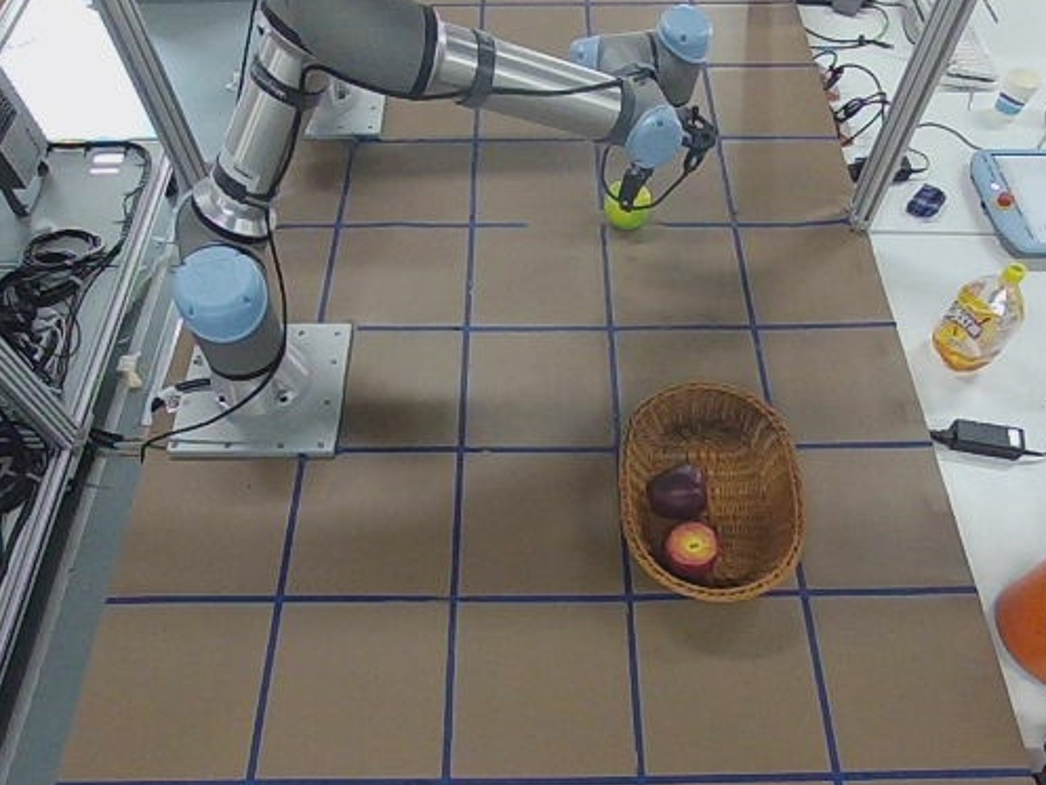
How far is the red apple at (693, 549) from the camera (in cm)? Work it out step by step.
Edge pixels: (666, 549), (720, 549)
Physical span ≈ 7.1 cm
Span in pixels = 720 - 666 = 54 px
Focal length ≈ 780 px
Distance from the camera = focal length × physical span / span in pixels = 780 × 7.1 / 54 = 102.6 cm
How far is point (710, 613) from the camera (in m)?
1.051
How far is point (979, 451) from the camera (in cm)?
126.2
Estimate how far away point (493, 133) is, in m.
1.549
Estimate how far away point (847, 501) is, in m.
1.130
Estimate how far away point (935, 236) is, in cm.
150.6
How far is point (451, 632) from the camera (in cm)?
103.8
